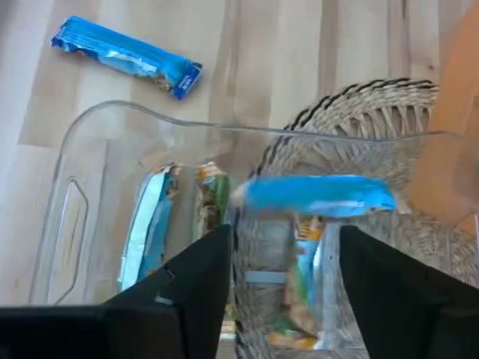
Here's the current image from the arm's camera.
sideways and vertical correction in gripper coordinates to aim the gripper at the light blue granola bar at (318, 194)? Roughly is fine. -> 4 cm to the right, 4 cm down
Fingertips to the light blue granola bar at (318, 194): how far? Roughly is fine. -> ~14 cm
